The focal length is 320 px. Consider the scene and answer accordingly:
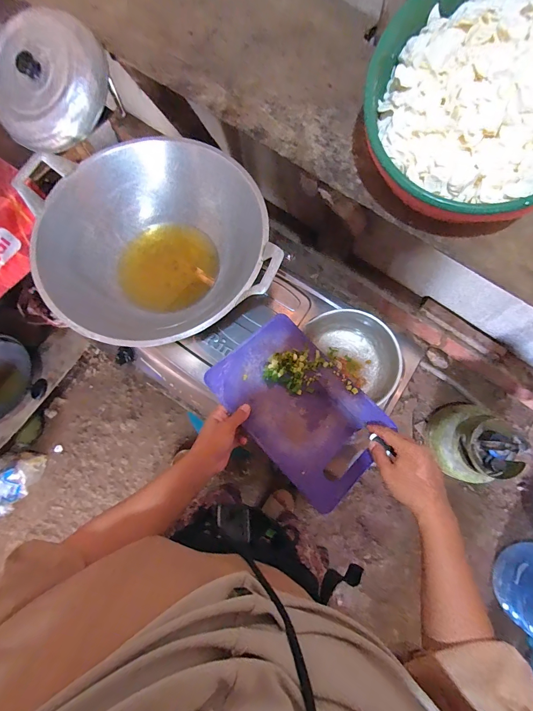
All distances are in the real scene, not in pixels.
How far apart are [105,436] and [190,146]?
1100 mm

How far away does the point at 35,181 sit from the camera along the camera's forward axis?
64.1 centimetres

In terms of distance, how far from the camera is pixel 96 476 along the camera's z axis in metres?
1.246

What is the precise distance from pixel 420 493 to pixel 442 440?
806 millimetres

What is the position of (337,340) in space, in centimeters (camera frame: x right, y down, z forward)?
(14.8, -3.1, 65.7)

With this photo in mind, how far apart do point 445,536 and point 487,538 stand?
109.5 cm

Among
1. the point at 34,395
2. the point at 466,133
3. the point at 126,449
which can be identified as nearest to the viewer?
the point at 466,133

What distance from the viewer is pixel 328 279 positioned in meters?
1.347

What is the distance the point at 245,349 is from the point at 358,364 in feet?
0.777

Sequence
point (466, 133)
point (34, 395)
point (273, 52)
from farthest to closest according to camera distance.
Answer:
point (34, 395) → point (273, 52) → point (466, 133)

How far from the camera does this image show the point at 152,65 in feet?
2.012

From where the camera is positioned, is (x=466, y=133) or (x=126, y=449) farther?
(x=126, y=449)

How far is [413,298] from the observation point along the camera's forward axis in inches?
47.89

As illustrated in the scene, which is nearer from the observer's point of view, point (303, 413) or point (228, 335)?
point (303, 413)

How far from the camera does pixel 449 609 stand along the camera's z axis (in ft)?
1.030

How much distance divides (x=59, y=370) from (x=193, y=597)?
1193 millimetres

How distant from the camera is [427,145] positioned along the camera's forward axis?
431mm

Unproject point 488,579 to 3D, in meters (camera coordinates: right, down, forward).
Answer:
(0.794, 0.799, 1.116)

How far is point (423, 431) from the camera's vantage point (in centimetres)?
122.6

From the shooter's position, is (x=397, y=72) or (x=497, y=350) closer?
(x=397, y=72)

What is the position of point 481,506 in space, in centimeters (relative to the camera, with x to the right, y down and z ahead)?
(79.1, 55.5, 115.4)

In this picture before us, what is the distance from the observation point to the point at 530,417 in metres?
1.207

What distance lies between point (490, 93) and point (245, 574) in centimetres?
60.3
